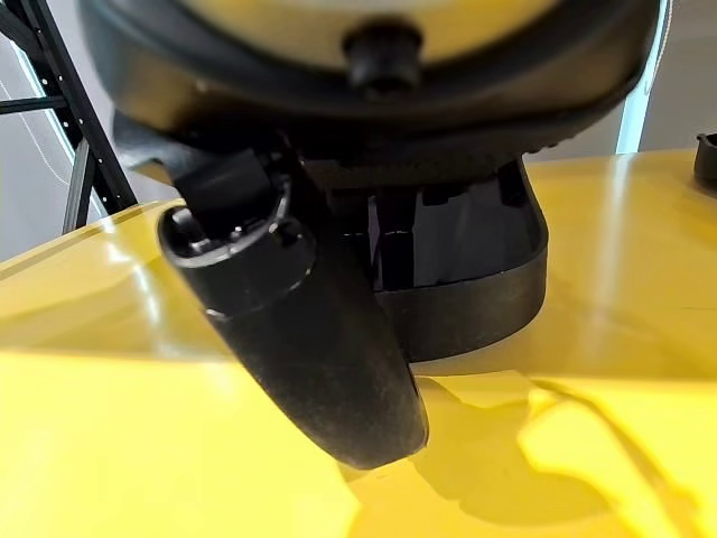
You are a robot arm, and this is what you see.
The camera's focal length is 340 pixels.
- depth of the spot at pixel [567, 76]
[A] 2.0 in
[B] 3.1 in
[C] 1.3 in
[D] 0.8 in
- A
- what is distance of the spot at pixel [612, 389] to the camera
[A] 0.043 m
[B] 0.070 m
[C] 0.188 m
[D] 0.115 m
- D
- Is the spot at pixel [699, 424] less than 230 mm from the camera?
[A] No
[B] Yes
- B
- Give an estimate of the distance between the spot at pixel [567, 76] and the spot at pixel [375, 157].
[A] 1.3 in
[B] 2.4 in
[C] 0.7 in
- A
